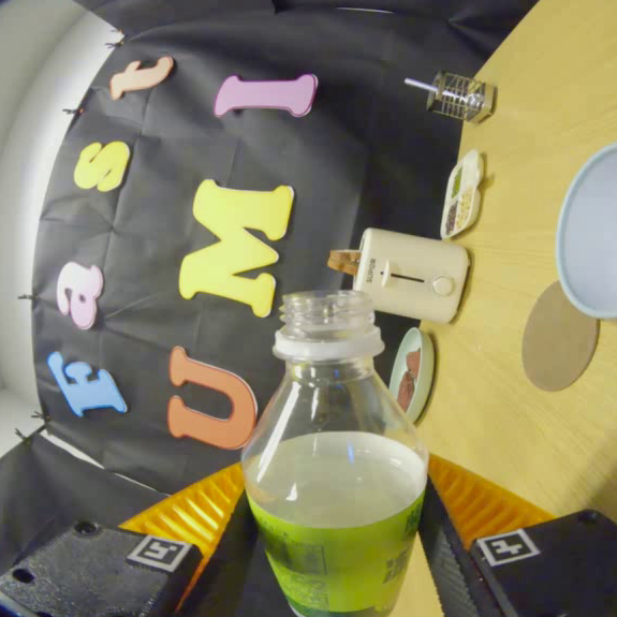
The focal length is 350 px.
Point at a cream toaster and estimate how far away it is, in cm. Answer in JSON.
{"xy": [414, 274], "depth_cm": 46.8}
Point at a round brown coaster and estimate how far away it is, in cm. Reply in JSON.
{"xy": [558, 339], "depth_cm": 25.1}
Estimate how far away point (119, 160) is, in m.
0.81
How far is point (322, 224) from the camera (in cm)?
76.7
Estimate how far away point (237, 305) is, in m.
0.84
